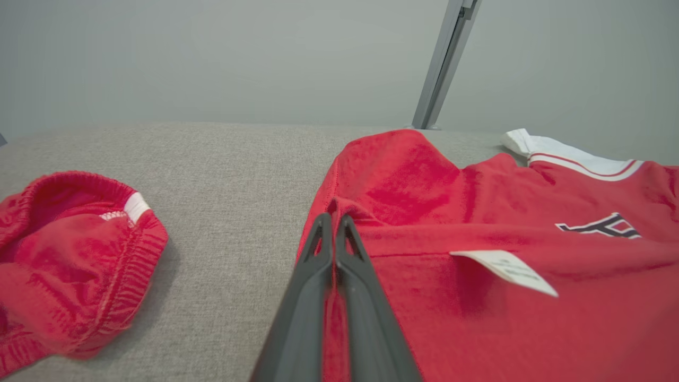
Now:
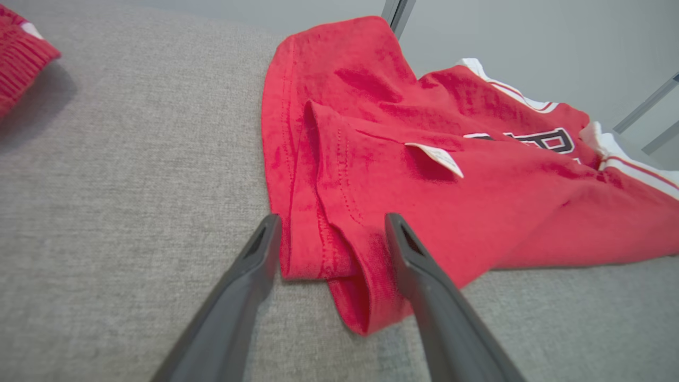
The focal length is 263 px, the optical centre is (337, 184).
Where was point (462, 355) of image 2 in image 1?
on the gripper
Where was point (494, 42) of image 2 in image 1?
[549, 85]
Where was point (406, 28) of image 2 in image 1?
[452, 87]
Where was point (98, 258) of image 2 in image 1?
out of view
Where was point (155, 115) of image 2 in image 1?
[249, 283]
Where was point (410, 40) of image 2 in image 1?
[458, 97]
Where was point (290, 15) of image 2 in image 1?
[339, 94]
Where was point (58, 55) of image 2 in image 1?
[166, 240]
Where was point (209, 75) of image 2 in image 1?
[287, 216]
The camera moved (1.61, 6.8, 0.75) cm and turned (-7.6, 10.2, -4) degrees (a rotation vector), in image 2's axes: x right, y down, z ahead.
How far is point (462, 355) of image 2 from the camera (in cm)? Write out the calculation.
In image 1: it moves with the camera, so can't triangulate
Estimated depth ≈ 5.5 cm
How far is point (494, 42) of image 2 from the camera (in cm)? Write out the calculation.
In image 1: (549, 85)
Lens distortion: too large to triangulate
Estimated depth ≈ 62.2 cm
